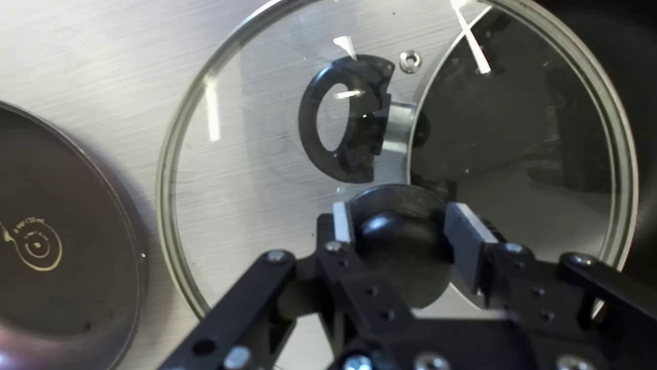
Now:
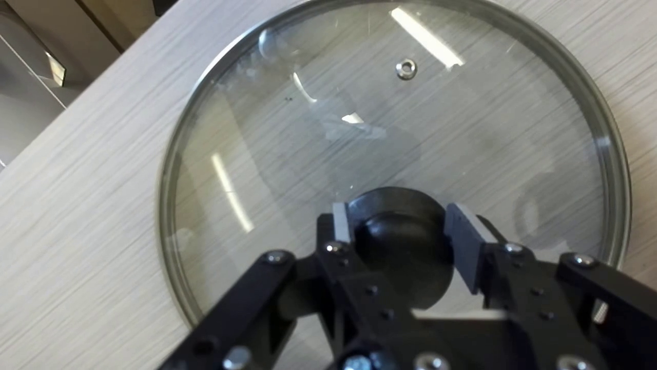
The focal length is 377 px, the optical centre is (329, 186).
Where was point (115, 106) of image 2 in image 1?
out of view
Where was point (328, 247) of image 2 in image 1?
on the gripper
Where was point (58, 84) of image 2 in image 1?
out of view
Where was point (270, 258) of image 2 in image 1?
on the gripper
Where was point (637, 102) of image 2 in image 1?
[360, 20]
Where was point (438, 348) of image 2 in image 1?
on the gripper
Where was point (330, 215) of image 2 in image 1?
on the gripper
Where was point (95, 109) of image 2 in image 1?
out of view
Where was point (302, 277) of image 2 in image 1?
on the gripper
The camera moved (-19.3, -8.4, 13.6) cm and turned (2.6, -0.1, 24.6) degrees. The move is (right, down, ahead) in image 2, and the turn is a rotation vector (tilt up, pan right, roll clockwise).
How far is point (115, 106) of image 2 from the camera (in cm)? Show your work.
Same point in image 1: out of view, so can't triangulate
Estimated depth ≈ 21.1 cm
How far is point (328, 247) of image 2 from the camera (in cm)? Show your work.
Same point in image 1: it moves with the camera, so can't triangulate
Estimated depth ≈ 12.5 cm
